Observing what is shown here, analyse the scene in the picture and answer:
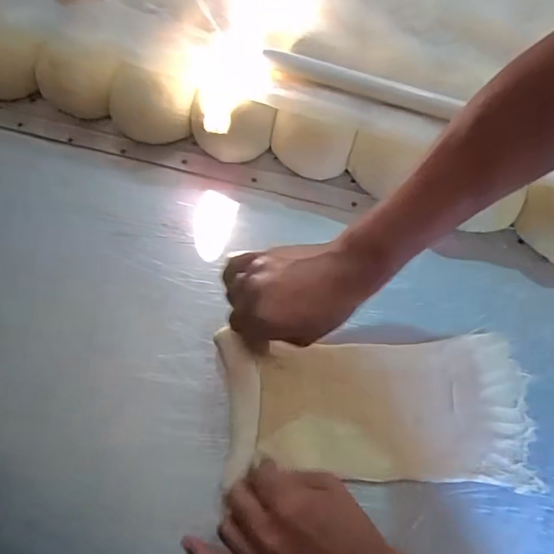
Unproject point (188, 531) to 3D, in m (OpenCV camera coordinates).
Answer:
(-0.073, 0.209, 0.415)

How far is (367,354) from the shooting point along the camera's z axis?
18.45 inches

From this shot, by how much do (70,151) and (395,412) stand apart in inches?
17.47

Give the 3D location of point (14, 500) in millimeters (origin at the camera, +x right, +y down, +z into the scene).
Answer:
(-223, 189, 425)

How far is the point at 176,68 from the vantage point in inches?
19.72

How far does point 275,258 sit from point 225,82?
21.2cm

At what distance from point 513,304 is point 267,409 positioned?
27.0 cm

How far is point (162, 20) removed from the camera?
1.738 ft

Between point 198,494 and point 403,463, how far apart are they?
0.179 m

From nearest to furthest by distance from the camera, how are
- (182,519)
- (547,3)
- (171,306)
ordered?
(182,519), (171,306), (547,3)

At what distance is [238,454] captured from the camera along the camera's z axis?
42.7 cm

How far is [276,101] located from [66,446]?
1.253ft

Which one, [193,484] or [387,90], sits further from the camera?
[387,90]

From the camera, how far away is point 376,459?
43.2cm

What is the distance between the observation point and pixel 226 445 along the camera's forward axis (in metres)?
0.435

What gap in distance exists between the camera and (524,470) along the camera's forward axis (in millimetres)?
440

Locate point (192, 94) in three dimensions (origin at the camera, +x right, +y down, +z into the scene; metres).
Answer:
(-0.090, -0.193, 0.501)

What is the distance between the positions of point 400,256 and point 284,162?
21.5cm

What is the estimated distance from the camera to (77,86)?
0.513m

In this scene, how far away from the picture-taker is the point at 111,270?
1.618 ft

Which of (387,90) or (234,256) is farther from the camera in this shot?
(387,90)

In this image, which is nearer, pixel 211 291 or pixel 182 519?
pixel 182 519

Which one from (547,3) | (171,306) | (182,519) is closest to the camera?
(182,519)
